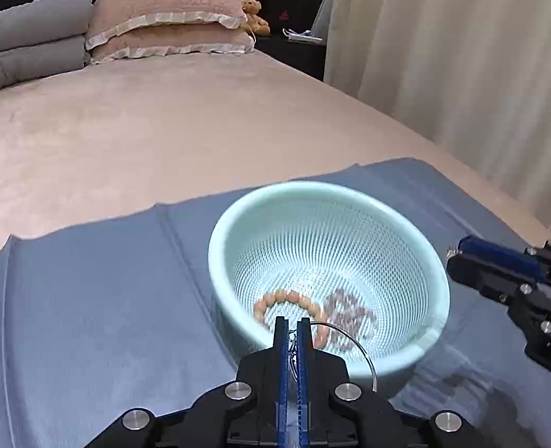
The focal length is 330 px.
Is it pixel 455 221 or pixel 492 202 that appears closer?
pixel 455 221

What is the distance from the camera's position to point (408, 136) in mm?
768

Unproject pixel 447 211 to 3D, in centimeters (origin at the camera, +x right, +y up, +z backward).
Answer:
(27.6, 2.3, -47.4)

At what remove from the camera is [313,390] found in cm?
8.0

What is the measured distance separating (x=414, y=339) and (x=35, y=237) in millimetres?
408

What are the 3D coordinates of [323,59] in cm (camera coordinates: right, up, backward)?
(25.6, 90.9, -162.1)

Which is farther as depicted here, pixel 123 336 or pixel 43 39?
pixel 43 39

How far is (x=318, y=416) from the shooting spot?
0.232ft

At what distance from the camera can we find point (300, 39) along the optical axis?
1.54 meters

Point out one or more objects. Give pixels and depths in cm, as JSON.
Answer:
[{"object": "blue cloth", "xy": [78, 325], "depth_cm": 24.4}]

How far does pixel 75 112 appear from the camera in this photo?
597 mm

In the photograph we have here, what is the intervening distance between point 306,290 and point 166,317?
0.14 metres

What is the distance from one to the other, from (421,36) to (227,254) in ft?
4.36

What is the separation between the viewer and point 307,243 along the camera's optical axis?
35.6 cm

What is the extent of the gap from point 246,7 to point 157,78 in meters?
0.95

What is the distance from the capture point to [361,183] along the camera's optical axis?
1.617ft

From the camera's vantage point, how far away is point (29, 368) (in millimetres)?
195

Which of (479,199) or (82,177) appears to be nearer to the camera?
(82,177)
